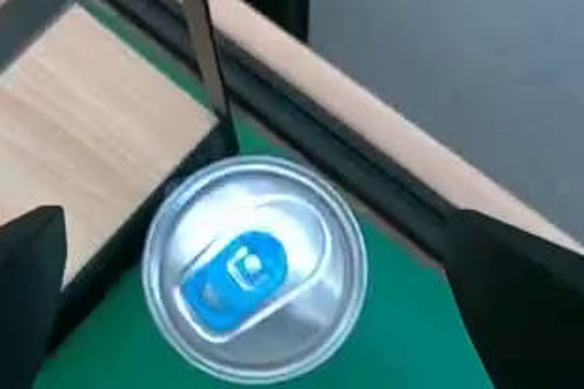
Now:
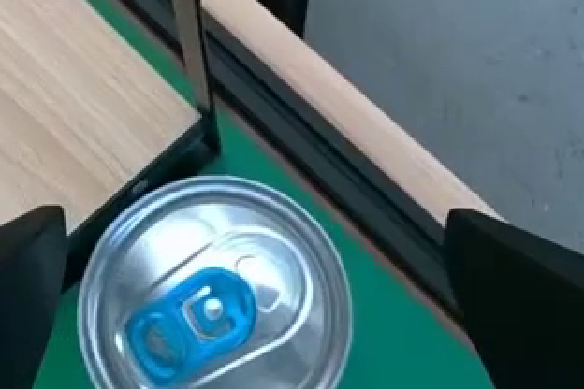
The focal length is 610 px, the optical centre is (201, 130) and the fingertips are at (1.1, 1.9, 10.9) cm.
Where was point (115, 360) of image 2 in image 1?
[176, 313]
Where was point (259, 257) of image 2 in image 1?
[286, 219]
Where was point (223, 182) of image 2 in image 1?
[253, 162]
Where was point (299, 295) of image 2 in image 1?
[321, 247]
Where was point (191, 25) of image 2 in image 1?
[206, 44]
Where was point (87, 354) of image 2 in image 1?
[154, 309]
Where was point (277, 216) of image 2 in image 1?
[299, 186]
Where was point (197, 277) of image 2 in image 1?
[238, 240]
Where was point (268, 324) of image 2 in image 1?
[298, 272]
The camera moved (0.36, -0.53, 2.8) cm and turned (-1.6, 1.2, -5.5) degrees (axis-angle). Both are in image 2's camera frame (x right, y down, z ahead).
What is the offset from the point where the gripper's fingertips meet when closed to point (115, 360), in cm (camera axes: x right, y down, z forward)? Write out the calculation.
Match in image 1: (176, 313)
Lens distortion: small
Corrected for the turn = (176, 313) rotated by (1.6, -1.2, 5.5) degrees = (147, 291)
Disparity in y = 291 − 360 = -69 px
Pixels from centre = 291 − 130 = 161 px
Depth = (focal length × move down − pixels from centre × move ahead) / disparity = (610 × (-0.53) − 161 × 2.8) / (-69) = (-323.3 − 450.8) / (-69) = -774.1 / (-69) = 11.2 cm
Right of the camera = (x − centre x) × depth / focal length = (115 − 201) × 11.2 / 610 = -1.6 cm
Down from the camera = (y − centre y) × depth / focal length = (360 − 130) × 11.2 / 610 = 4.2 cm
From the fingertips = (right, down, depth) − fingertips = (-1.6, 4.2, 11.2) − (1.1, 1.9, 10.9) = (-2.7, 2.3, 0.3) cm
Would the fingertips close on that exact spot? no
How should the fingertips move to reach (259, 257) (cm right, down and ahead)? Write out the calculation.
Match in image 1: (286, 219)
Lens distortion: small
Corrected for the turn = (286, 219) rotated by (1.6, -1.2, 5.5) degrees = (265, 209)
Disparity in y = 209 − 257 = -48 px
Pixels from centre = 209 − 130 = 79 px
Depth = (focal length × move down − pixels from centre × move ahead) / disparity = (610 × (-0.53) − 79 × 2.8) / (-48) = (-323.3 − 221.2) / (-48) = -544.5 / (-48) = 11.3 cm
Right of the camera = (x − centre x) × depth / focal length = (259 − 201) × 11.3 / 610 = 1.1 cm
Down from the camera = (y − centre y) × depth / focal length = (257 − 130) × 11.3 / 610 = 2.4 cm
From the fingertips = (right, down, depth) − fingertips = (1.1, 2.4, 11.3) − (1.1, 1.9, 10.9) = (0.0, 0.5, 0.4) cm
Would the fingertips close on that exact spot? yes
